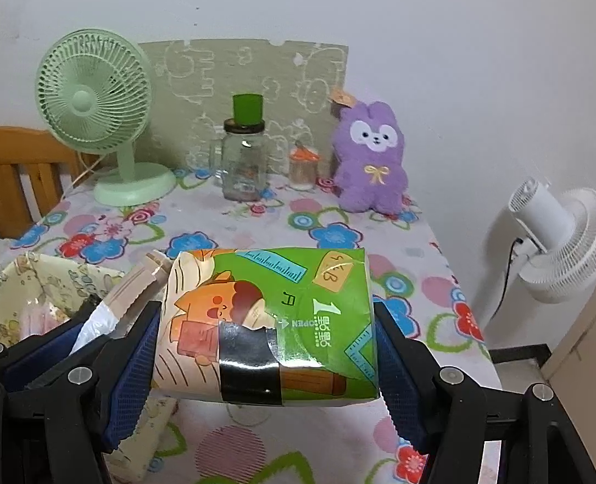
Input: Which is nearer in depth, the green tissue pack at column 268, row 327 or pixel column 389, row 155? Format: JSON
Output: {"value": "green tissue pack at column 268, row 327"}
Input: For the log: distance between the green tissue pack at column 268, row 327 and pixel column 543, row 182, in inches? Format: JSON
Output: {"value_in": 36.3}
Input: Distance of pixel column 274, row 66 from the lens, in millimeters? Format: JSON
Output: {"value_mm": 594}
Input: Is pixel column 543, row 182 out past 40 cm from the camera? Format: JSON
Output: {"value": true}
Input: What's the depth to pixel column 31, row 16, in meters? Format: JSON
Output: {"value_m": 0.469}
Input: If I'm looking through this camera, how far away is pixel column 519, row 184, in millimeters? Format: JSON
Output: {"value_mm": 720}
